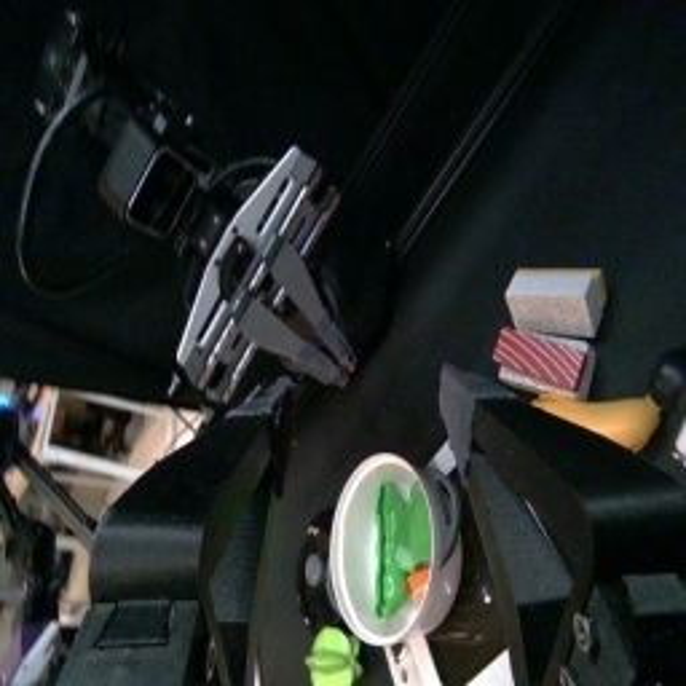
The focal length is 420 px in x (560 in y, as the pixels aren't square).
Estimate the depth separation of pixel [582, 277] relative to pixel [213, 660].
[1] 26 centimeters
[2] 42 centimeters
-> [1] 26 centimeters
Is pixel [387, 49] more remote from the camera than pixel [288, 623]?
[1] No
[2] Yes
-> [2] Yes
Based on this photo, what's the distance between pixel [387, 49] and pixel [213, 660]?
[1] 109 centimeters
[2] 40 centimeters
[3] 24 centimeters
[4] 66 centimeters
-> [4] 66 centimeters
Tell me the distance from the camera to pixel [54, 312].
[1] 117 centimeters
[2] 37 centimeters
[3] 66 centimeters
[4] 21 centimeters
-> [3] 66 centimeters
